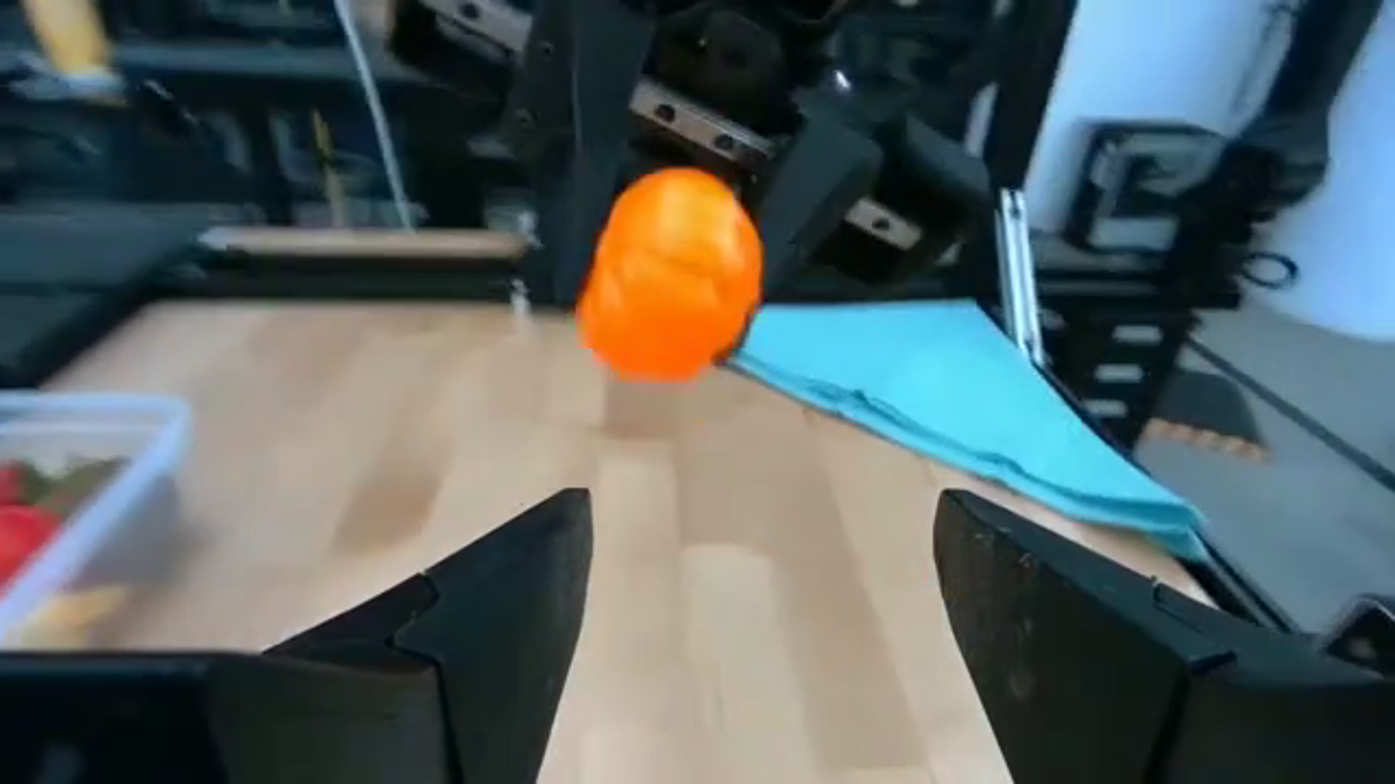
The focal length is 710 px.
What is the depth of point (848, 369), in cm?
53.8
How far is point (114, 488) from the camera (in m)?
0.30
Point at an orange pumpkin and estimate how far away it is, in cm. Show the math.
Location: (670, 297)
Edges: (645, 379), (708, 175)
Span in pixels = sqrt((708 - 645)^2 + (379 - 175)^2) = 214 px
True span ≈ 5.1 cm
Depth = focal length * true span / span in pixels = 710 * 5.1 / 214 = 16.9 cm
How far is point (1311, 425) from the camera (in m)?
2.03
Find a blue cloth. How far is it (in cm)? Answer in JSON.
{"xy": [912, 369], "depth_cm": 54.1}
